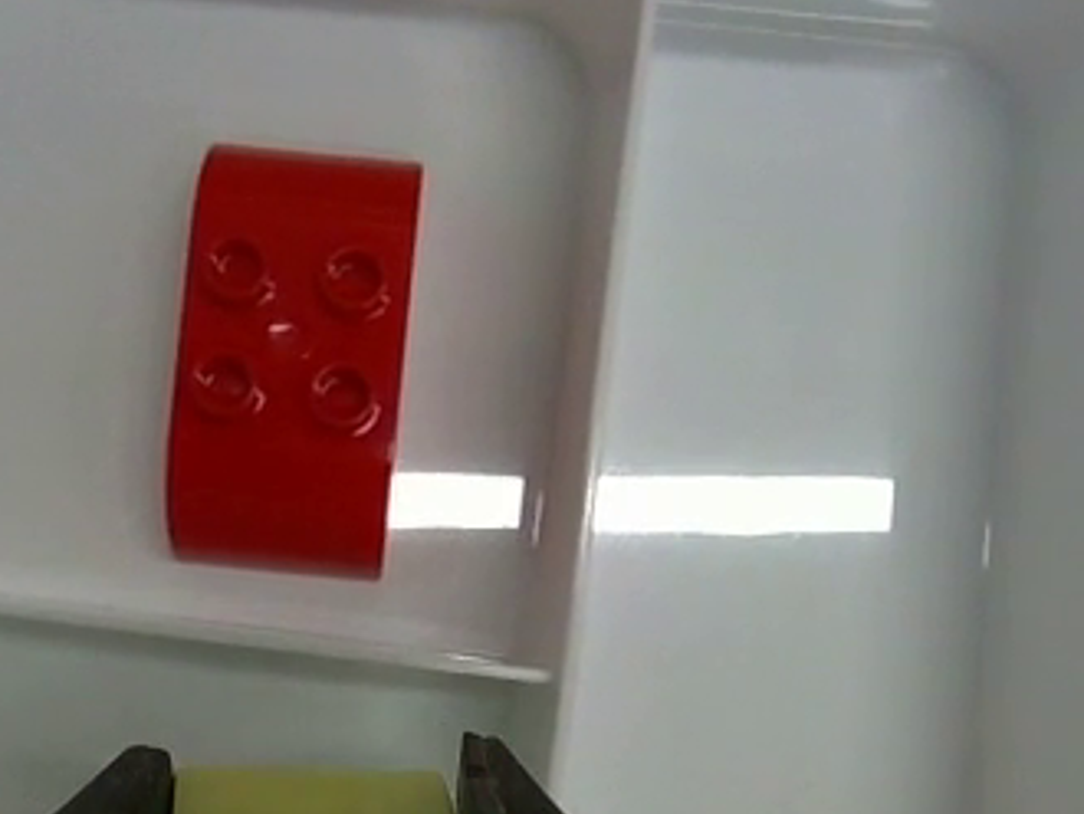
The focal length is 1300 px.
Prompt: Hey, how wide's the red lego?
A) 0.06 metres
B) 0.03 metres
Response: B)

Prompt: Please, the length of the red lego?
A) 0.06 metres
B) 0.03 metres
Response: A)

